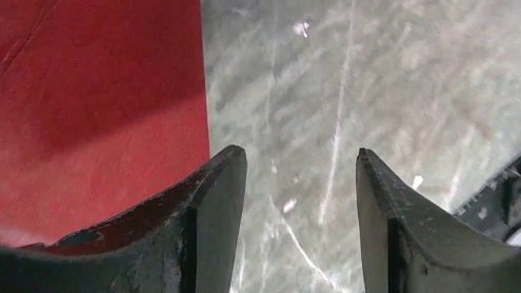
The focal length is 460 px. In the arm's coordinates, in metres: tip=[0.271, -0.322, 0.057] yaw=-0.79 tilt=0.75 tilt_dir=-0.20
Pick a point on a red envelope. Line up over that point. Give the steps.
Red envelope: at (32, 25)
Where the gripper would land: (232, 100)
Offset right in the image: about -0.061 m
Offset up in the image: about 0.044 m
Image right, in the arm's axes = (cos(yaw), sin(yaw)) = (cos(-0.79), sin(-0.79)) = (0.704, -0.710)
Image up, in the arm's axes = (-sin(yaw), cos(yaw)) = (0.710, 0.704)
Move = offset right * image right + offset up * image up = -0.061 * (0.704, -0.710) + 0.044 * (0.710, 0.704) = (-0.012, 0.074) m
Goal = tip + move = (0.271, -0.322) + (-0.012, 0.074) = (0.259, -0.248) m
Length of the move = sqrt((-0.012)^2 + 0.074^2) = 0.075 m
Already lined up (within 0.02 m)? 0.075 >= 0.02, so no
